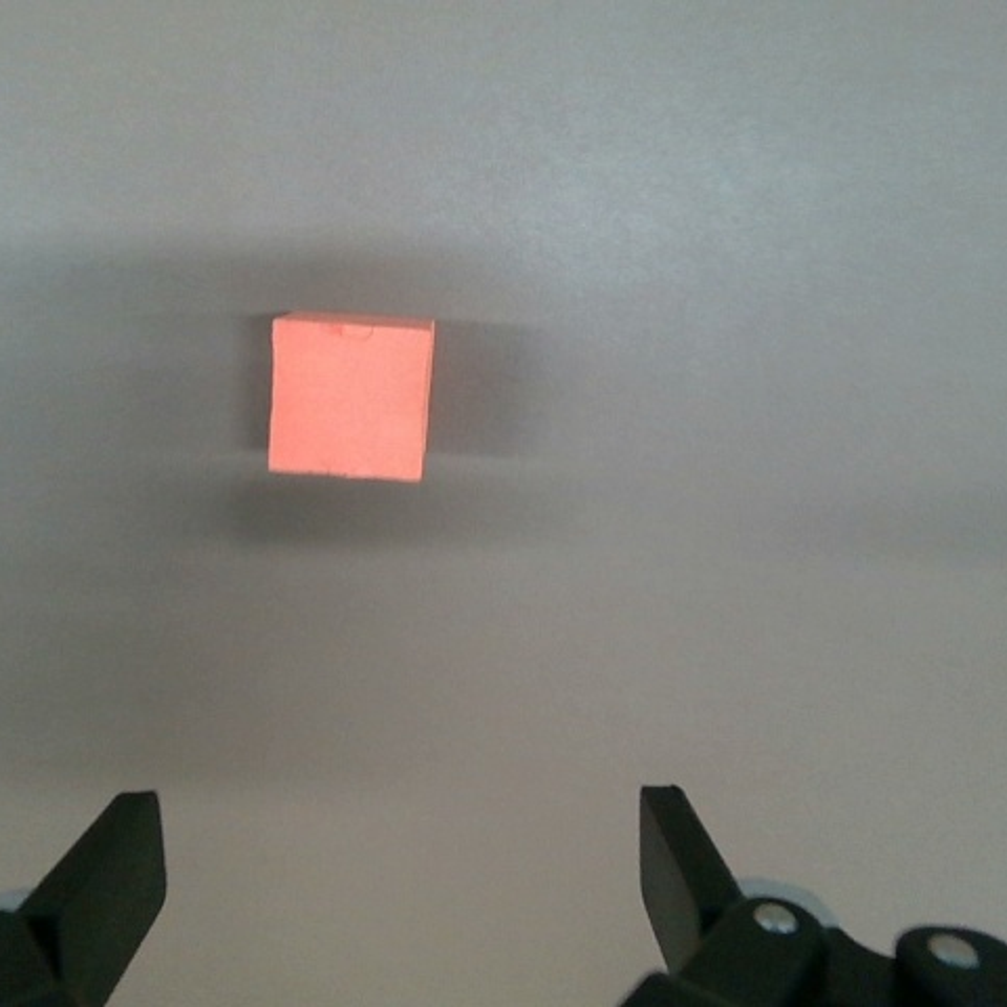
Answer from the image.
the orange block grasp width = 6.2 cm
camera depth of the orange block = 32.0 cm
